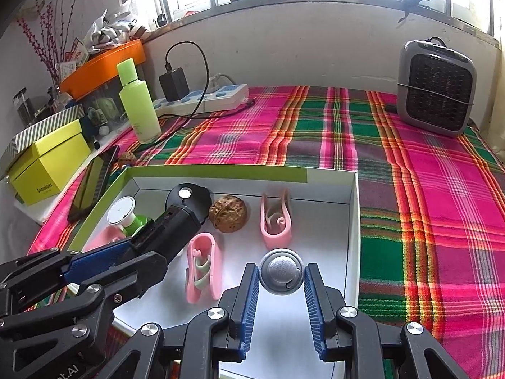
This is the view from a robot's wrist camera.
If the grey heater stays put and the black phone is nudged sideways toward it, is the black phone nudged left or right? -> Right.
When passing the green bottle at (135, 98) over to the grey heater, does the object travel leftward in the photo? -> No.
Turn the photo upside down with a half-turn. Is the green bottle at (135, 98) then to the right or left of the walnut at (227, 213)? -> Right.
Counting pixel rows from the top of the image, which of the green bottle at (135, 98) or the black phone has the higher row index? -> The black phone.
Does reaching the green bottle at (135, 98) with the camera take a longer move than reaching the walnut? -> Yes.
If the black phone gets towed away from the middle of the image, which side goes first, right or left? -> Left.
